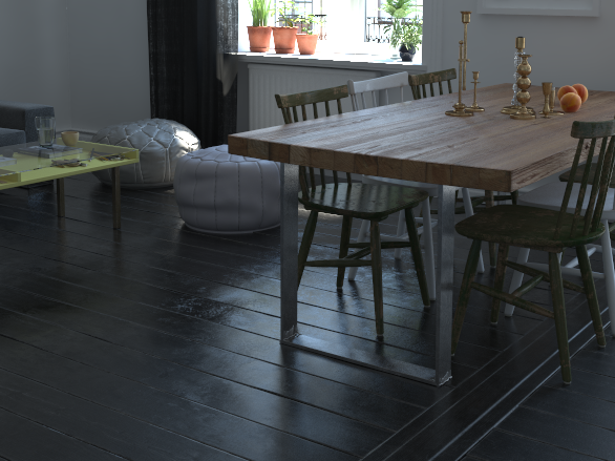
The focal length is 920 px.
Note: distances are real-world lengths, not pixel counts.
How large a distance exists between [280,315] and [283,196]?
41 cm

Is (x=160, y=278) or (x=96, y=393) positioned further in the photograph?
(x=160, y=278)

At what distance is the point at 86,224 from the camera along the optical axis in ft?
15.8

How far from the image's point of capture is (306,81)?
5829mm

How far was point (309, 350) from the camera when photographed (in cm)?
317

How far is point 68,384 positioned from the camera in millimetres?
2930

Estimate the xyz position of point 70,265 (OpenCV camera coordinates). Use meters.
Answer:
(-1.03, 0.14, 4.13)

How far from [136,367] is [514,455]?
1.24 meters

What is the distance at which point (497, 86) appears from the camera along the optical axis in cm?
461

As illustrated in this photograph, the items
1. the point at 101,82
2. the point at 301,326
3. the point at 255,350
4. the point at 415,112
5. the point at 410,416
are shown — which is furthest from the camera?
the point at 101,82

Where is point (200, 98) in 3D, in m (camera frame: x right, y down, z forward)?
(-0.71, -0.88, 6.13)

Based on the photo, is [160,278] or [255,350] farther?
[160,278]

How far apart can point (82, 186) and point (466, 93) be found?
257cm

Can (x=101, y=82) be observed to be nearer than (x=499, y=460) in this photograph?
No

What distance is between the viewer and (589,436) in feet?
8.43

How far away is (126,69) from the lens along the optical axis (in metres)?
6.74

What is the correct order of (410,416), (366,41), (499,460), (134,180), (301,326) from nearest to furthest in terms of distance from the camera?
(499,460) < (410,416) < (301,326) < (134,180) < (366,41)

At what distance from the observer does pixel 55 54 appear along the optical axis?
699 cm

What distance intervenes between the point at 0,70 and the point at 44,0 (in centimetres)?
64

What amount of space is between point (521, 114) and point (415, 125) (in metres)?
0.46

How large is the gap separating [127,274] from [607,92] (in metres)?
2.41

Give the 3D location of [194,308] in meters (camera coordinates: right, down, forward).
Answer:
(-0.43, 0.29, 3.60)

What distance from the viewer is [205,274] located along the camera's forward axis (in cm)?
398
